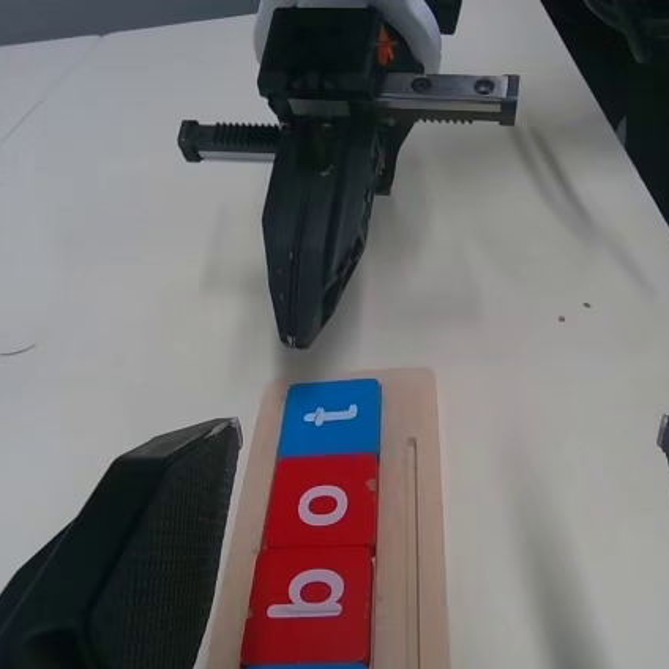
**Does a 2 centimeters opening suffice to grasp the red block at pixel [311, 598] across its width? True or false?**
False.

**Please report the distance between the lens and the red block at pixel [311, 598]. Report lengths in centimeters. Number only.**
16.0

